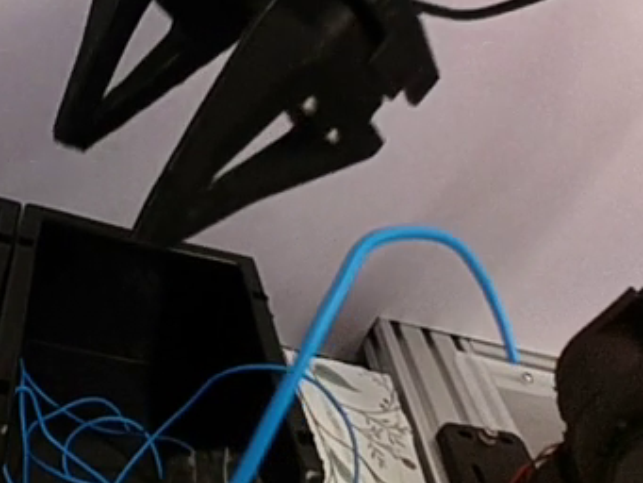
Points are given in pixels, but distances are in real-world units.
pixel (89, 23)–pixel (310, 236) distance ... 11.0 in.
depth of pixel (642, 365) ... 10.1 in.
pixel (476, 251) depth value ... 19.4 in.
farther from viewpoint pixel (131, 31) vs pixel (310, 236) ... Pixel (310, 236).
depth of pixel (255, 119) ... 6.4 in.
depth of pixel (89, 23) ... 7.6 in.
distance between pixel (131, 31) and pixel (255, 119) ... 2.7 in.
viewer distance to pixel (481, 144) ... 17.6 in.
